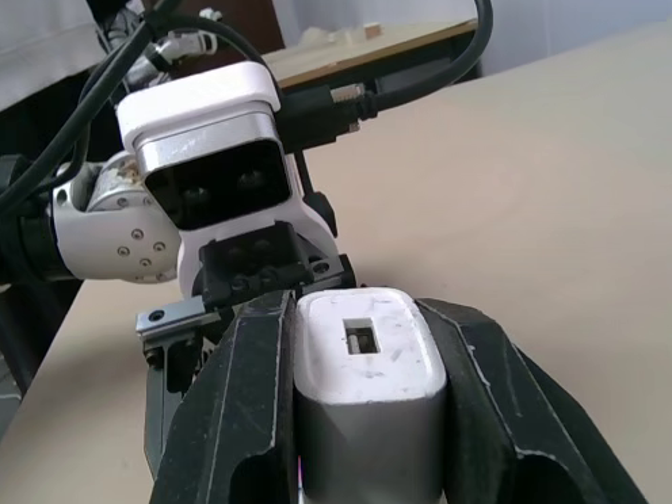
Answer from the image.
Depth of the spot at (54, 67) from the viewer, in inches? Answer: 29.9 in
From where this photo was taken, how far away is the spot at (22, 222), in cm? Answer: 25.3 cm
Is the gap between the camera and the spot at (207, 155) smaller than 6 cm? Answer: no
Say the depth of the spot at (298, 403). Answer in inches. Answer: 2.9 in
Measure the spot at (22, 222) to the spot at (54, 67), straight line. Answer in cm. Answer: 62.0 cm
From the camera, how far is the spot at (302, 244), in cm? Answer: 19.5 cm
